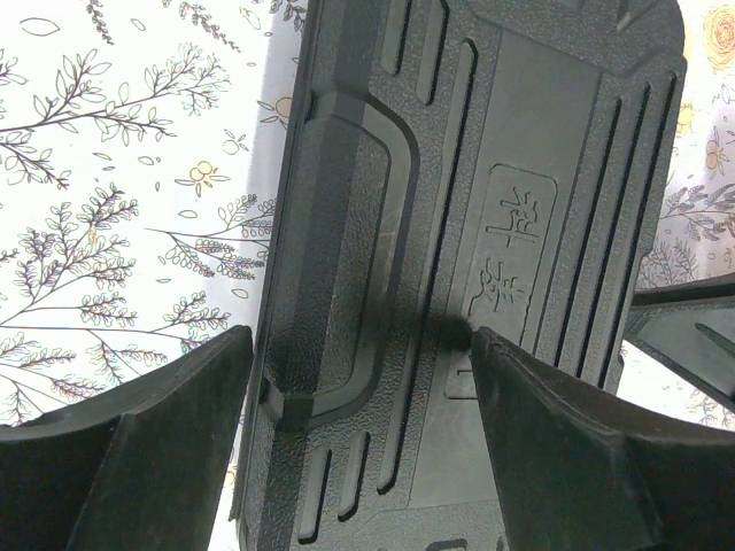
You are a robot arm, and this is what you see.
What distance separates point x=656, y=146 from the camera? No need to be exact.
165mm
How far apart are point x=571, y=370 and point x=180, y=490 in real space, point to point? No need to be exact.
137mm
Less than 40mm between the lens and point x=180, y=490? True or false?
false
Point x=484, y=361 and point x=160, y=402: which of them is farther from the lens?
point x=484, y=361
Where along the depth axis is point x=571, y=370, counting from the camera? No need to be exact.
167mm
